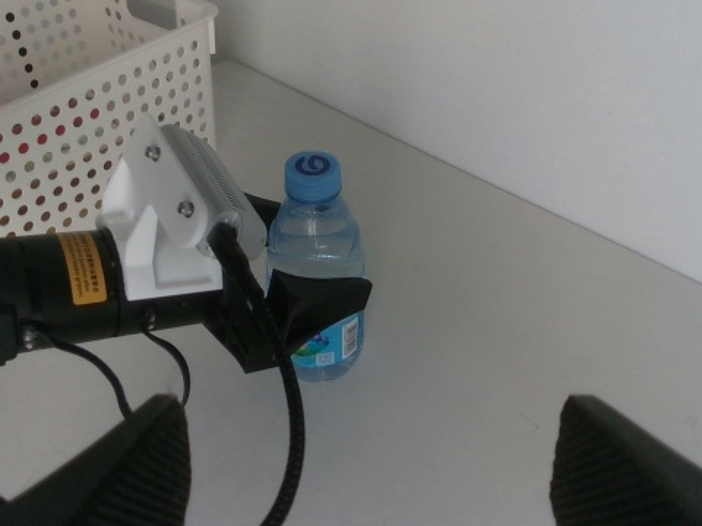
In three-dimensional space, how far apart are the point at (614,237) and the point at (255,284)?
41.0cm
Between the point at (255,284) and the point at (686,366), which is nearer the lens?
The point at (255,284) is closer.
Next: the point at (250,116) or the point at (614,237), which is closer to the camera?
That would be the point at (614,237).
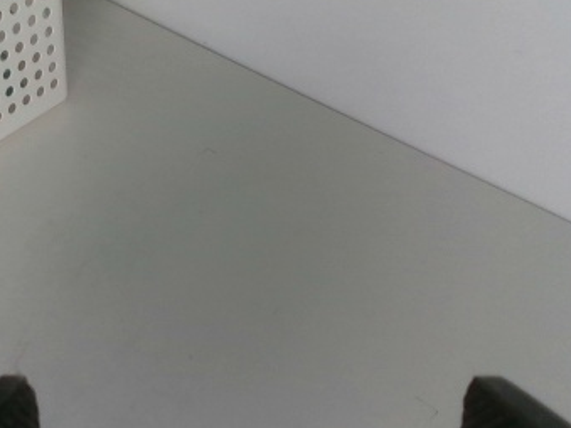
In three-dimensional space, how far apart are the point at (416,364) and the point at (219,54)?
38.7cm
Between the point at (219,54) and the point at (105,167), which is nearer the lens?
The point at (105,167) is closer.
Next: the point at (236,80) or the point at (416,364), which is closer to the camera?
That would be the point at (416,364).
